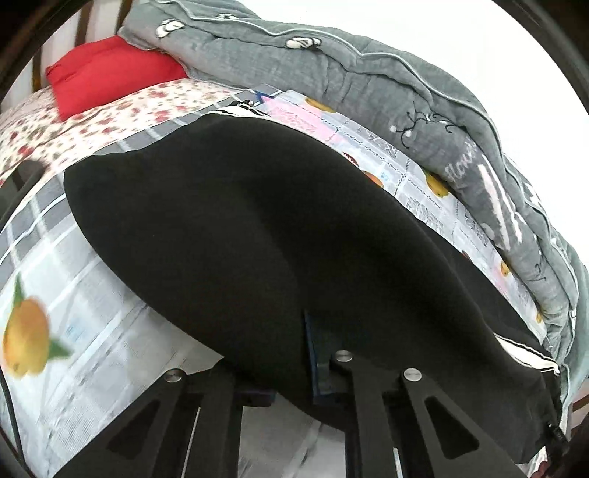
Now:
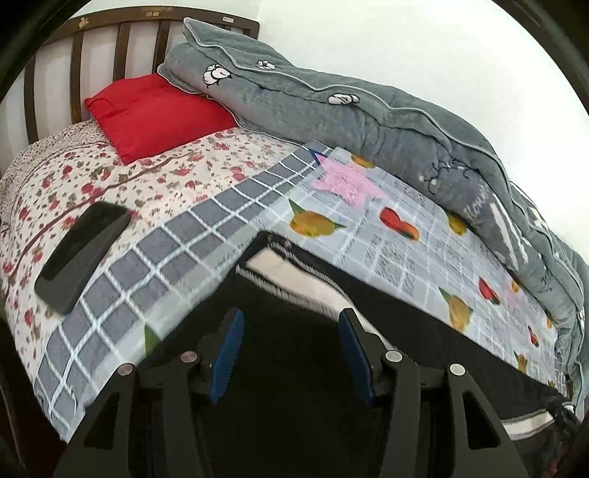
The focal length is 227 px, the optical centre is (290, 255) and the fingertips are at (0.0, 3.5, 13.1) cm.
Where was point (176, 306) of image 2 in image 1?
[41, 256]
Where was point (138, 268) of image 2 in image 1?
[29, 218]
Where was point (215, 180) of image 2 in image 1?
[135, 124]
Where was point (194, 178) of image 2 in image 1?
[112, 125]
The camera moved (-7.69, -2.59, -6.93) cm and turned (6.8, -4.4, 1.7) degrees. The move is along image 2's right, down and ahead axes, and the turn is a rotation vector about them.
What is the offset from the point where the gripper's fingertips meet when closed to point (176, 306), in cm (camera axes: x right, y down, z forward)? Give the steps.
In image 1: (41, 256)
Lens distortion: too large to triangulate
Depth ≈ 16.7 cm
Right of the camera ≈ -9.4 cm
Down from the camera ≈ 4.2 cm
From the fingertips = (right, down, depth) - fingertips = (-9.4, 4.2, 16.7) - (0.0, 3.5, 13.1) = (-9.4, 0.7, 3.6) cm
If I closed now, would that point be between the fingertips? no
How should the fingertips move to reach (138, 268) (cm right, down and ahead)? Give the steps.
In image 1: (29, 218)
Lens distortion: too large to triangulate
Depth ≈ 17.6 cm
Right of the camera ≈ -14.1 cm
Down from the camera ≈ 1.2 cm
From the fingertips = (right, down, depth) - fingertips = (-14.1, 1.2, 17.6) - (0.0, 3.5, 13.1) = (-14.1, -2.3, 4.5) cm
If I closed now, would that point be between the fingertips? no
